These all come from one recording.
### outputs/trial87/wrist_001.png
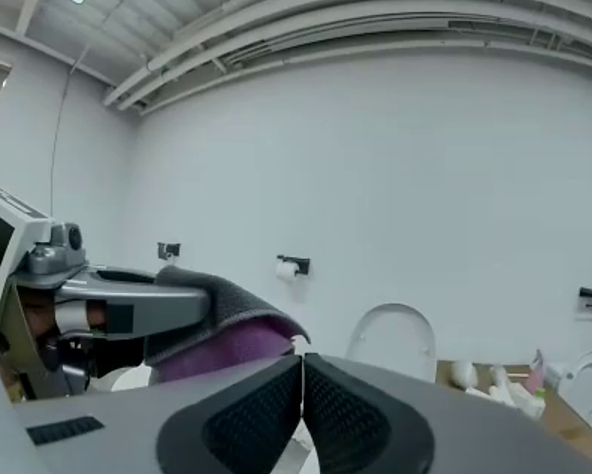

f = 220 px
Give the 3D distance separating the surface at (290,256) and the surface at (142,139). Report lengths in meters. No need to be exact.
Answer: 2.26
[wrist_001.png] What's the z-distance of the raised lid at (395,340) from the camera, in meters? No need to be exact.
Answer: 0.81
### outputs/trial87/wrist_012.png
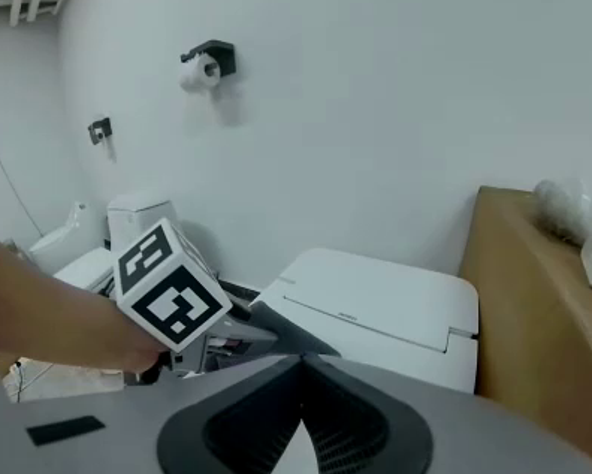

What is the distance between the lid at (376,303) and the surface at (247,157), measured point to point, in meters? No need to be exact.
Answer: 0.64
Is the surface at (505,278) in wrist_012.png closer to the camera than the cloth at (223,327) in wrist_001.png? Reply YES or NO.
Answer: NO
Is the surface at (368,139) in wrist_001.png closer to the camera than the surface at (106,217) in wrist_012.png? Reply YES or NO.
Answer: YES
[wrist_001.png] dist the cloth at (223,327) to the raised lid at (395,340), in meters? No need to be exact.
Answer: 0.86
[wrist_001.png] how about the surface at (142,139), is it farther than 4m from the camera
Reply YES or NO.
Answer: NO
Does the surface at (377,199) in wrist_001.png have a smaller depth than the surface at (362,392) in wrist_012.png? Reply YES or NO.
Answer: NO
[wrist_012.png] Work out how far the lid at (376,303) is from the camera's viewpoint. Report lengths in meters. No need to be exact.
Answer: 0.38
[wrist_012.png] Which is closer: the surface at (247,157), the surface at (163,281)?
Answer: surface at (163,281)
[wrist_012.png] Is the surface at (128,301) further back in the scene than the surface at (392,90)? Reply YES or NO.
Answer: NO
